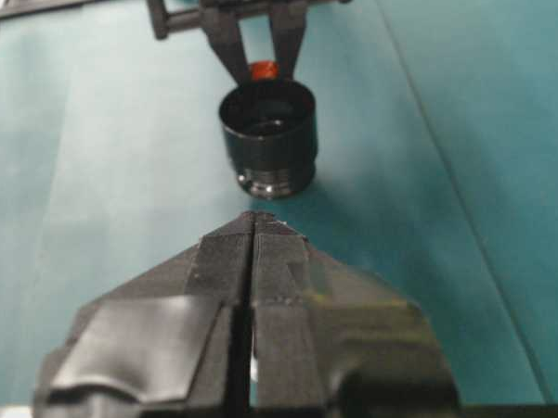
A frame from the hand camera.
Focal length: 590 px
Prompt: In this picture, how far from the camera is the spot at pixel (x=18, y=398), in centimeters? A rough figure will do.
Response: around 39 centimeters

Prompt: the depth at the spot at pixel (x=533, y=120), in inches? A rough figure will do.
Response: around 20 inches

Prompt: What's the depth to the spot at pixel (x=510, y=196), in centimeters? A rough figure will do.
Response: around 45 centimeters

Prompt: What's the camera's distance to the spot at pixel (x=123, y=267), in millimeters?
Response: around 453 millimeters

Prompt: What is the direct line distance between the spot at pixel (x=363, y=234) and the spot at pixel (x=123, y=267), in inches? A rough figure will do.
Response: around 7 inches

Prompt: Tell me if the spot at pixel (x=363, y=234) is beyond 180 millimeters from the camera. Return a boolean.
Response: true

